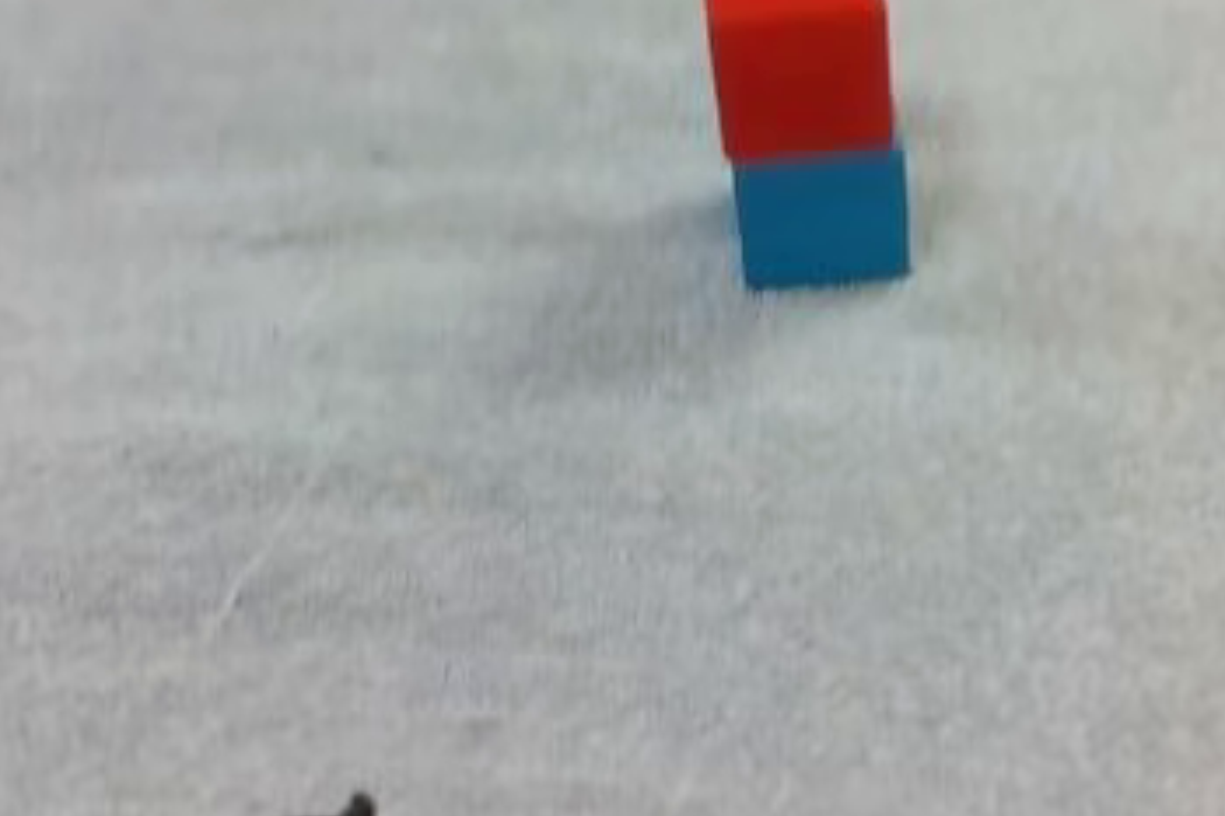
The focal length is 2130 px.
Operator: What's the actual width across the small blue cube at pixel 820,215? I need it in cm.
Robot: 3.8 centimetres.
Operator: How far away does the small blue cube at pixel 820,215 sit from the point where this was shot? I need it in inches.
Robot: 19.5 inches.
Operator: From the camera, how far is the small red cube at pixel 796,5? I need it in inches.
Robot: 18.0 inches.
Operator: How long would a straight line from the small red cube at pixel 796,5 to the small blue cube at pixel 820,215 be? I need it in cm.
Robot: 5.6 centimetres.
